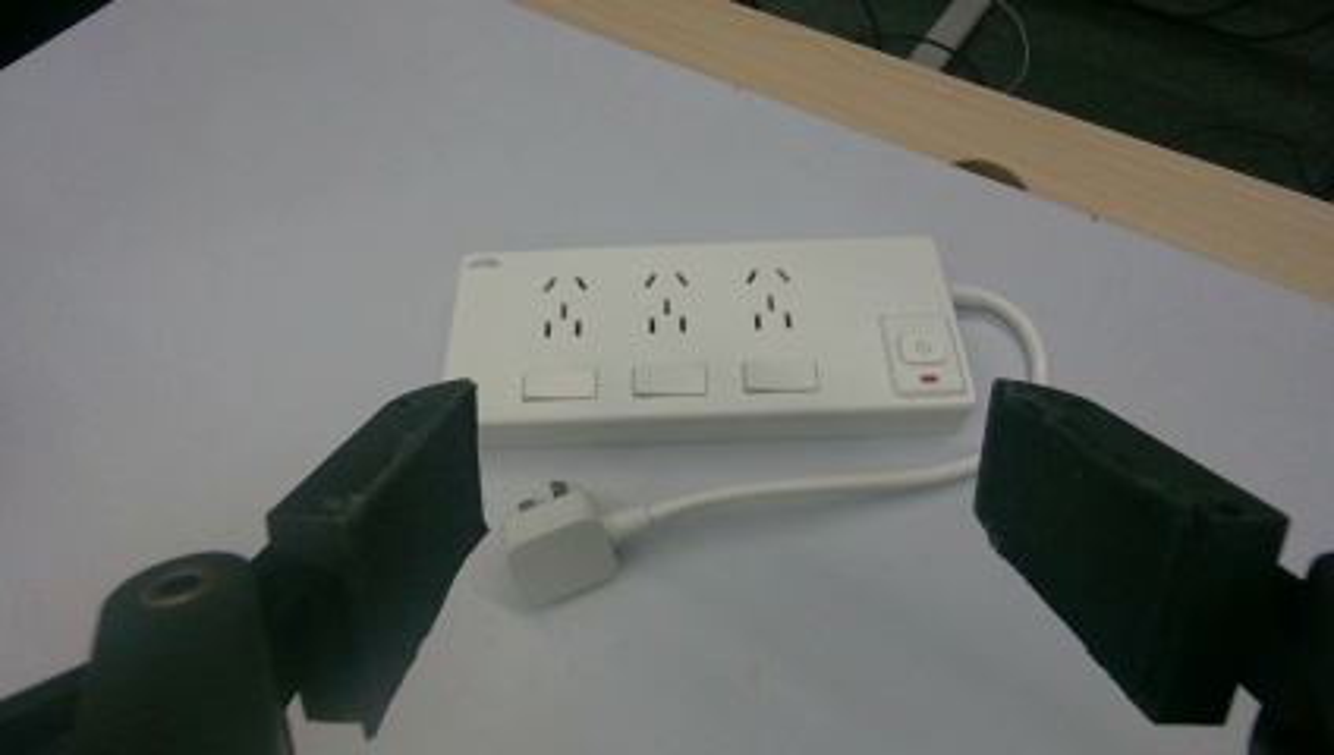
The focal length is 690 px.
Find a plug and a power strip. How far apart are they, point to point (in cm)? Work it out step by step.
Plug: at (558, 539), depth ≈ 23.4 cm
Power strip: at (718, 341), depth ≈ 28.0 cm
Gap in the image plane ≈ 9.2 cm
Depth gap = 28.0 − 23.4 = 4.6 cm
Straight-line distance = √(gap in the image plane² + depth gap²) = √(9.2² + 4.6²) = 10.3 cm
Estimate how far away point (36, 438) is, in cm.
30.0
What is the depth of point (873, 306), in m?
0.286
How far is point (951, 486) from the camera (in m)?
0.272
